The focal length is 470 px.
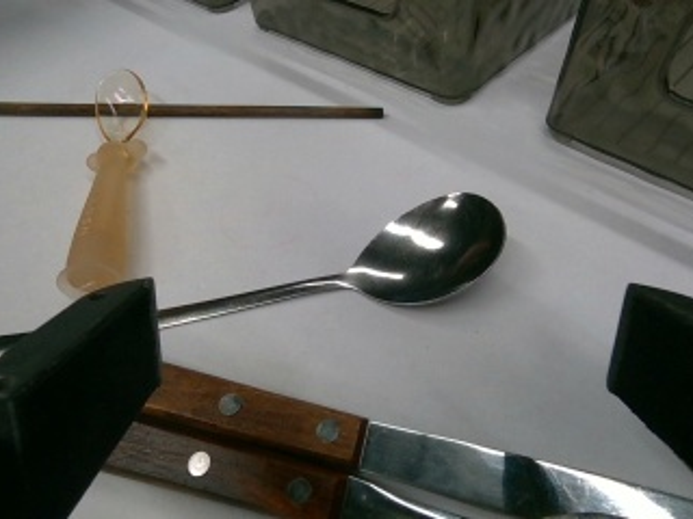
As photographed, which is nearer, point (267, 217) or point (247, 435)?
point (247, 435)

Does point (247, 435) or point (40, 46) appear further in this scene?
point (40, 46)

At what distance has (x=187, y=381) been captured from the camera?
0.423 feet

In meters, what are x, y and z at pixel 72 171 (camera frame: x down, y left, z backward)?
(-0.040, 0.125, -0.211)

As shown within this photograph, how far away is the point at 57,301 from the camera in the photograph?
16.5 centimetres

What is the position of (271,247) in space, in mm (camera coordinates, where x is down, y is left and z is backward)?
(-4, 27, -171)

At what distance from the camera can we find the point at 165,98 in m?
0.242

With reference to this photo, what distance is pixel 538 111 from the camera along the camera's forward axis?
0.676 feet

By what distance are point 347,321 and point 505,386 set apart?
0.050 meters

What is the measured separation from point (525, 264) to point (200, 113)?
0.165 m

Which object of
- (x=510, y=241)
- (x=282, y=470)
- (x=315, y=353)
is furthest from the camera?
(x=510, y=241)

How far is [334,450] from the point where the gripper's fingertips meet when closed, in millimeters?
42

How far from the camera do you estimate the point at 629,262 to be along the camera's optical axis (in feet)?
0.503

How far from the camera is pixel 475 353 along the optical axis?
139 mm

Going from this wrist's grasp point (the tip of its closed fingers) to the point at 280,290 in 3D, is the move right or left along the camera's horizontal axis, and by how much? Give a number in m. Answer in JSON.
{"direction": "left", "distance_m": 0.028}

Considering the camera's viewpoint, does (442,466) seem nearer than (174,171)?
Yes

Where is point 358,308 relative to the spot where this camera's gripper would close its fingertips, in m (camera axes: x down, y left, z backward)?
(0.009, 0.002, -0.039)

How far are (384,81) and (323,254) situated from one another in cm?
11.0

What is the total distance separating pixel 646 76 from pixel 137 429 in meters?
0.189

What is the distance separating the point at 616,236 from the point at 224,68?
0.682ft

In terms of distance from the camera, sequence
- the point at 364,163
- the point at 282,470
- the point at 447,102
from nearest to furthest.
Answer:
1. the point at 282,470
2. the point at 364,163
3. the point at 447,102

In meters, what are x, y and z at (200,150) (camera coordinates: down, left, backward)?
(-0.050, 0.066, -0.211)

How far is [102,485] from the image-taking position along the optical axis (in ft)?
0.404

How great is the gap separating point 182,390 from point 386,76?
0.580 ft

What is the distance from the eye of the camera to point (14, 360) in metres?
0.062

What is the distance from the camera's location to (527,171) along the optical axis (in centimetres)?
18.4

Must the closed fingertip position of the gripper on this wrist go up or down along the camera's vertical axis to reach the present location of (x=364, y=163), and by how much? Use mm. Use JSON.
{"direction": "up", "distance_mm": 46}
